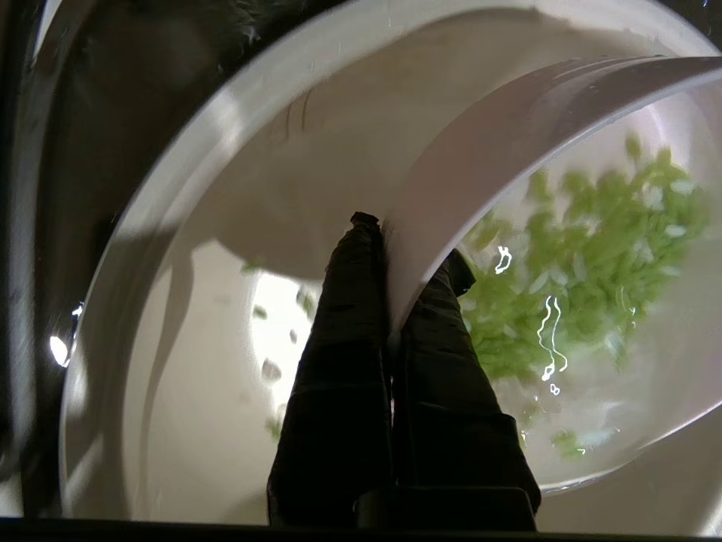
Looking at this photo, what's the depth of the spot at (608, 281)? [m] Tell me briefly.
I'd say 0.172m.
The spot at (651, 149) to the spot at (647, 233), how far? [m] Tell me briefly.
Somewhere around 0.028m.
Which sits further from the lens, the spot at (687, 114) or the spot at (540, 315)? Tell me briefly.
Probably the spot at (540, 315).
